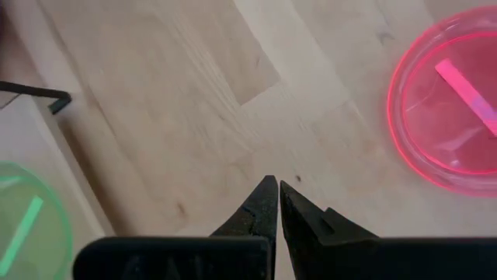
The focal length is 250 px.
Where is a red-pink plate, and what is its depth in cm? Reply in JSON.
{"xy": [450, 117], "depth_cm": 21.9}
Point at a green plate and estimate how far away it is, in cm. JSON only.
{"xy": [19, 225], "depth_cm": 25.7}
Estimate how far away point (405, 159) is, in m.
0.228
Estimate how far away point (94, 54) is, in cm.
28.2
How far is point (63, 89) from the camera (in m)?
0.292
